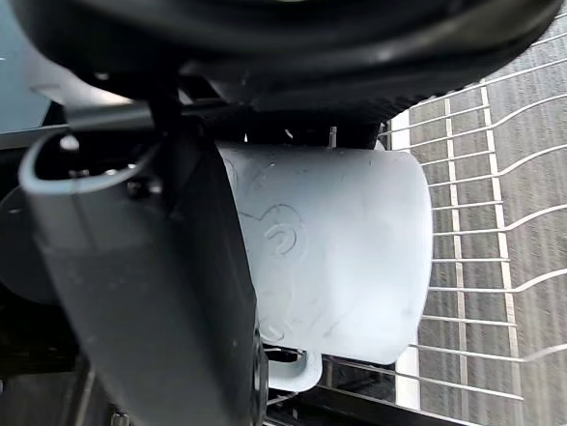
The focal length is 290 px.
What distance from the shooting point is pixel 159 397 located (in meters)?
0.06

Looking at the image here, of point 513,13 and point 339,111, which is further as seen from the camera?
point 339,111

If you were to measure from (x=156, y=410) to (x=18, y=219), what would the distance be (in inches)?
3.13

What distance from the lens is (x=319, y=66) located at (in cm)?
4.5

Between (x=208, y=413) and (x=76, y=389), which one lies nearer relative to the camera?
(x=208, y=413)

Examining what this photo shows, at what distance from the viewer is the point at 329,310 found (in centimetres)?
8.4

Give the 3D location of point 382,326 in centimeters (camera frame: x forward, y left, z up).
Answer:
(8.3, -2.8, -3.2)

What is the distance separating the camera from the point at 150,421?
6.4cm

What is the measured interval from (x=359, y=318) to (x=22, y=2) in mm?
94

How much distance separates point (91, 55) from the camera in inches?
1.70

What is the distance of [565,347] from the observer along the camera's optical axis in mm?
186

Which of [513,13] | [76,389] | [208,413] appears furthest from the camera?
[76,389]

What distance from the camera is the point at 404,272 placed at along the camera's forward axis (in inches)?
3.19

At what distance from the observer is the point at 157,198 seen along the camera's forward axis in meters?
0.05

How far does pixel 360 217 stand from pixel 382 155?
0.02 meters

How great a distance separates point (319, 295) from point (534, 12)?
0.239 ft

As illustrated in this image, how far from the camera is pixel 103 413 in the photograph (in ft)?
0.51

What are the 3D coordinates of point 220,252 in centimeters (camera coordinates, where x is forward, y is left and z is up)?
(6.3, 1.4, -0.9)

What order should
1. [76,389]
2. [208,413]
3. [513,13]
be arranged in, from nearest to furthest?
1. [513,13]
2. [208,413]
3. [76,389]

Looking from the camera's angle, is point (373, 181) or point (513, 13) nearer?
point (513, 13)

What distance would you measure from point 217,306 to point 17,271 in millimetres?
87

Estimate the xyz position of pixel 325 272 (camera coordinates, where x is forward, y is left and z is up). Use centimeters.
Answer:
(8.3, -1.2, -1.7)

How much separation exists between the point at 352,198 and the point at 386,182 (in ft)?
0.04
